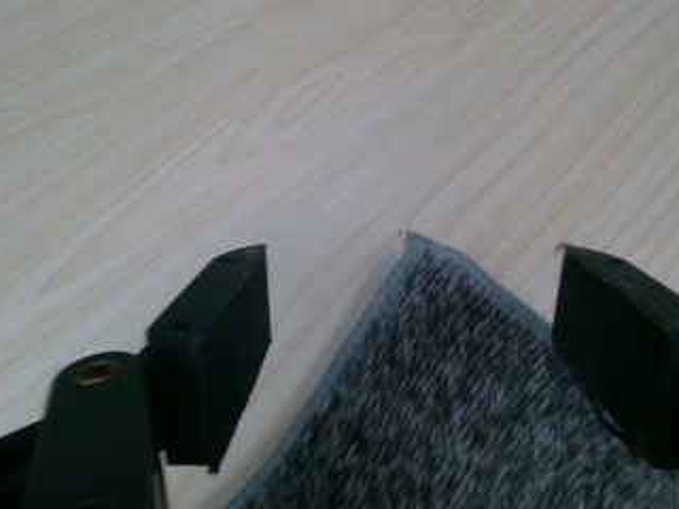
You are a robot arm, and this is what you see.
Q: What is the distance between the camera and the surface at (453, 71)?
A: 19.6 cm
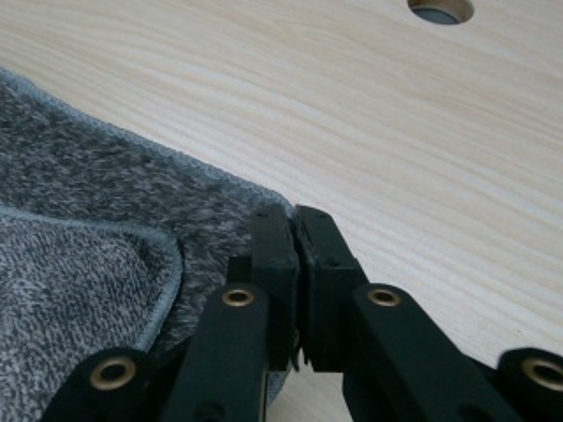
Q: What is the distance between the camera and the surface at (132, 92)?
A: 24.0 cm
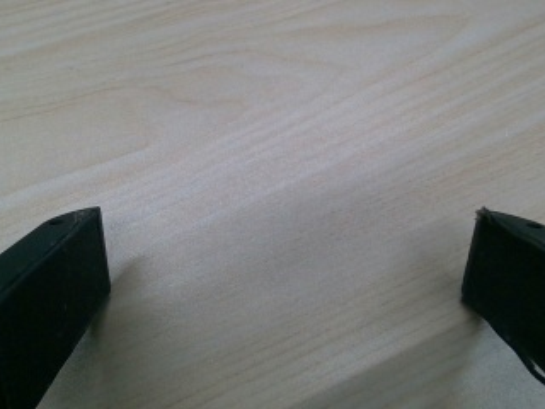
Q: What is the distance between the camera and the surface at (321, 159)?
A: 11.7 cm
